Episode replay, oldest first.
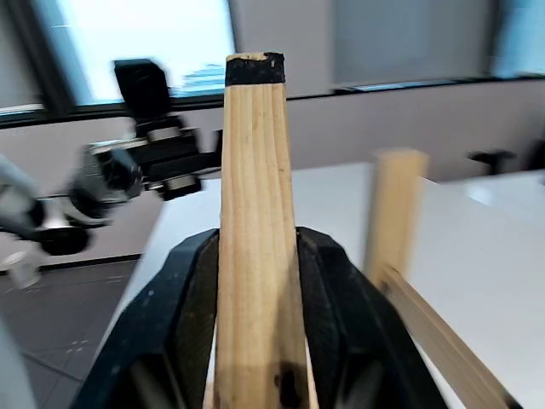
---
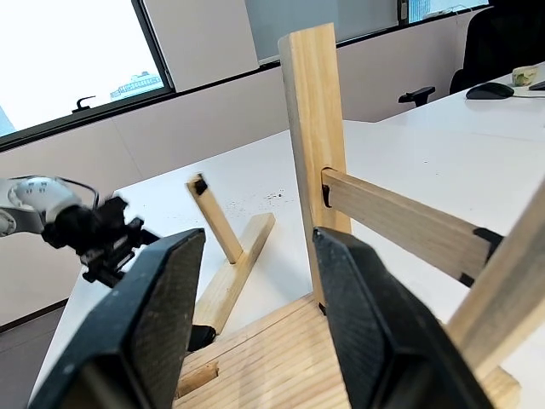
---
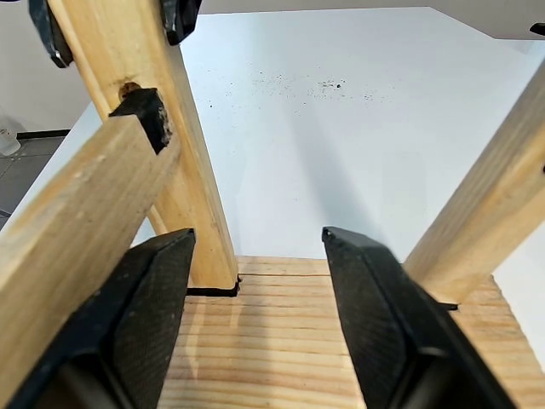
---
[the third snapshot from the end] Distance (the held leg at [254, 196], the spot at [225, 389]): 0.067 m
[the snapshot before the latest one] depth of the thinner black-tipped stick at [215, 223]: 0.299 m
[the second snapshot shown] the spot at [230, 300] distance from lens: 0.291 m
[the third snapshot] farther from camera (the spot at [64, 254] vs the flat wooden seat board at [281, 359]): The flat wooden seat board at [281, 359]
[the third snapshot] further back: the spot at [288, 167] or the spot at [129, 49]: The spot at [288, 167]
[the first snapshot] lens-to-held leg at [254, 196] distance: 0.104 m
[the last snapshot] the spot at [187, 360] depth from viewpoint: 0.143 m
